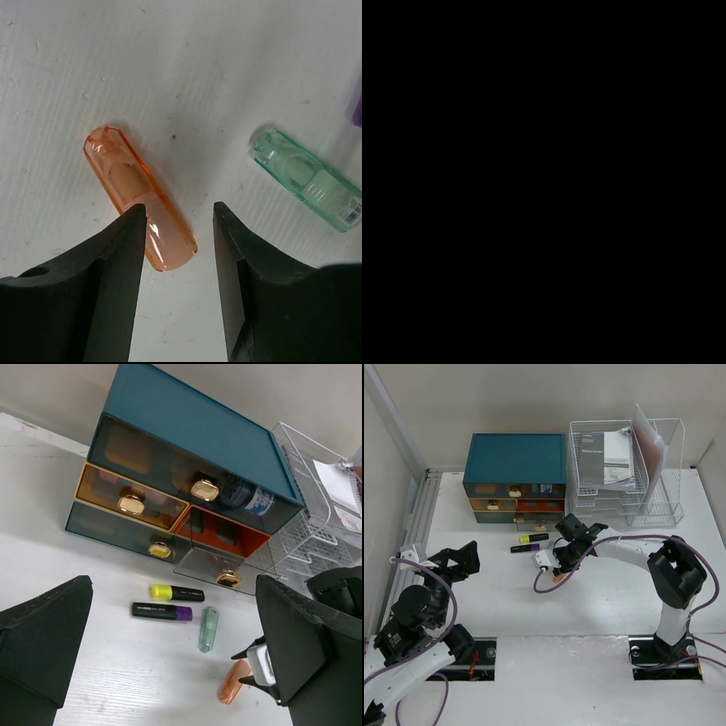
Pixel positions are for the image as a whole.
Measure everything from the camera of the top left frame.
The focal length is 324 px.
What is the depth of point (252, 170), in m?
0.18
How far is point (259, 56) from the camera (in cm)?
15.7
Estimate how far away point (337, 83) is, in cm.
17.0
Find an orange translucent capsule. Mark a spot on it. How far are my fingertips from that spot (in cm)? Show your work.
Where the fingertips would meet: pixel (179, 210), depth ≈ 14.9 cm
Orange translucent capsule: pixel (138, 197), depth ≈ 15.6 cm
Forward = object depth - fingertip depth = 15.6 - 14.9 = 0.7 cm
Right of the fingertips ≈ -2.0 cm
Down from the fingertips ≈ -0.6 cm
Straight-line distance = √(forward² + right² + down²) = √(0.7² + (-2.0)² + (-0.6)²) = 2.2 cm
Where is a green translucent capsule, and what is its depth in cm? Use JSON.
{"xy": [310, 179], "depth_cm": 17.3}
